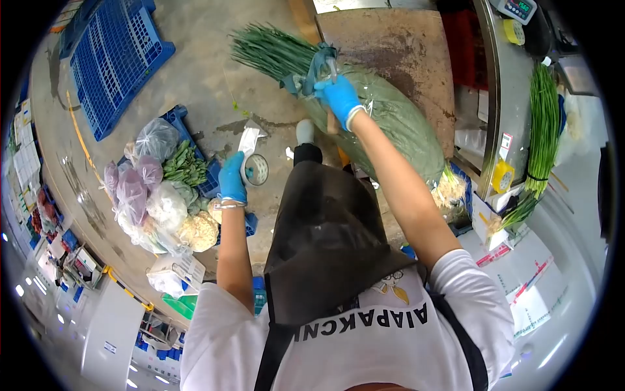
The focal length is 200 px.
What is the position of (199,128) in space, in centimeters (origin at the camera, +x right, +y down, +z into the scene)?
(-73.0, -43.5, 114.9)

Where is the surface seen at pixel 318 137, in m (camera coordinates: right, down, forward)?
(0.062, -0.334, 1.174)

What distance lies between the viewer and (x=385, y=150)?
0.33m

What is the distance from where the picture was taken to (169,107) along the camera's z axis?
1055 millimetres

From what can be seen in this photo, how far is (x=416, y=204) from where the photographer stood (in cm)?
29.6

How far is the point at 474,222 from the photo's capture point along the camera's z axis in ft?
3.78

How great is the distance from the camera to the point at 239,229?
0.42 m

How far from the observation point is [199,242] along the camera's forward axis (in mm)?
1291

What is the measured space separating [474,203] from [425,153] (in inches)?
42.26

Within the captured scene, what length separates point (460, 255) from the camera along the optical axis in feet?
0.70

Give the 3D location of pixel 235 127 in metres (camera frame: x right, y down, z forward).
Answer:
(-0.466, -0.418, 1.173)

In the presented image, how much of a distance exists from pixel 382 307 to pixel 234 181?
1.255ft

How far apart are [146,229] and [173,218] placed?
18.7 cm

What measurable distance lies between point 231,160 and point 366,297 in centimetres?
41.7

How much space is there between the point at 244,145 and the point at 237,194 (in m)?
0.13

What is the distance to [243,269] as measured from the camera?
0.40 metres

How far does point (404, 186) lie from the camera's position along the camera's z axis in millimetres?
310

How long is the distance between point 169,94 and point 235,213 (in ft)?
4.07
